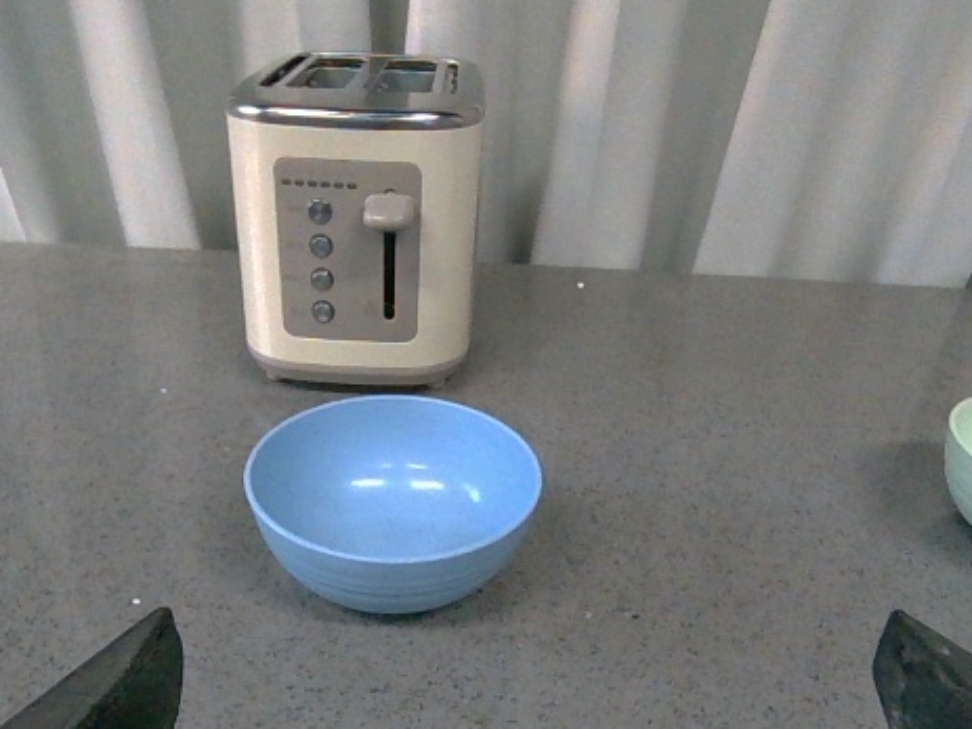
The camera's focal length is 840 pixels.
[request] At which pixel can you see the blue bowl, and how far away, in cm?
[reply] (393, 498), 44.1 cm
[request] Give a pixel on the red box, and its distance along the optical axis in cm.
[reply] I don't see the red box anywhere in the frame.
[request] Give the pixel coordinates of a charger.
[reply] No charger in view, so I can't say.
